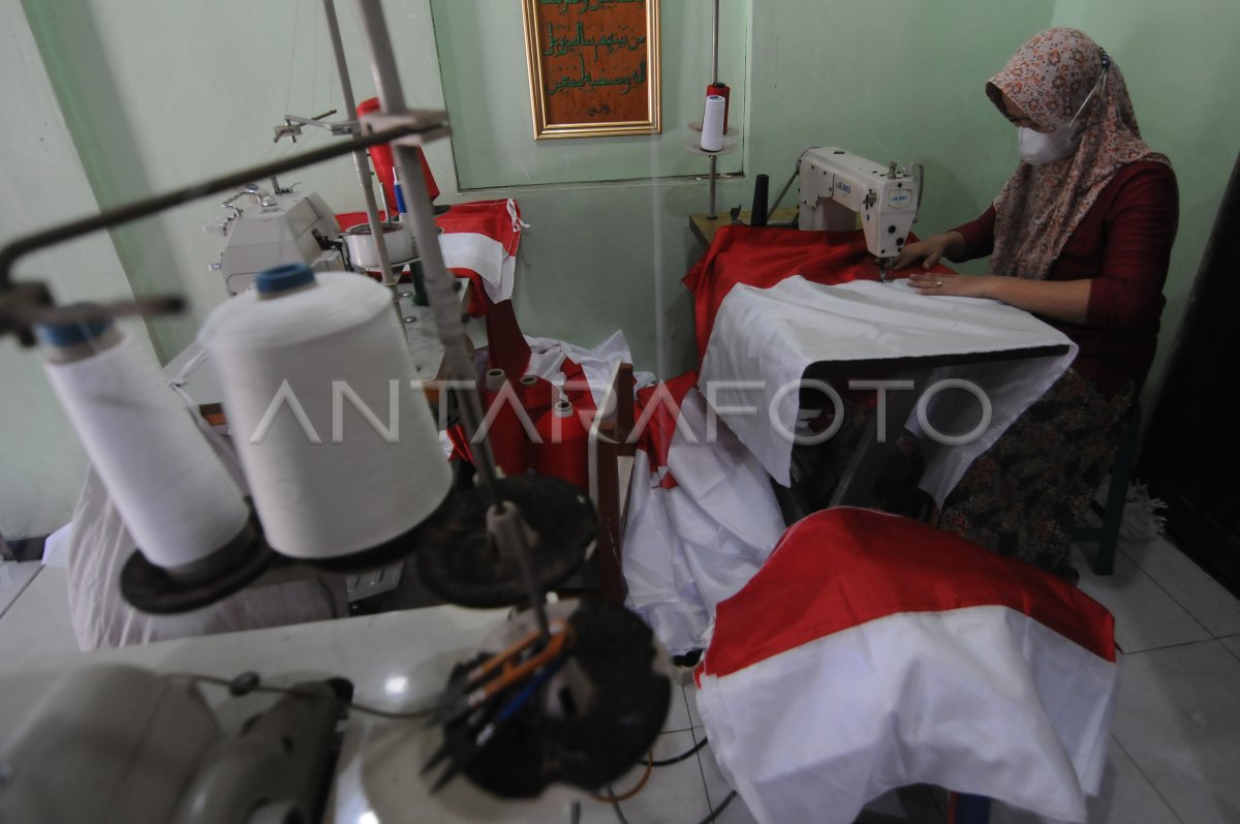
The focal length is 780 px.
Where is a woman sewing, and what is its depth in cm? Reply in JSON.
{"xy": [1062, 278], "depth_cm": 135.0}
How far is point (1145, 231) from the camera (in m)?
1.21
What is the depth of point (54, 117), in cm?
157.0
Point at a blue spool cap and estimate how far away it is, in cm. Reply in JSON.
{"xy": [73, 332], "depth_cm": 46.8}
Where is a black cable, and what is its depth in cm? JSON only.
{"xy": [292, 690], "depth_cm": 63.1}
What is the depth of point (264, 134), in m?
1.75
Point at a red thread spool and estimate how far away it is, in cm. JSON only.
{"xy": [503, 425], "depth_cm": 114.9}
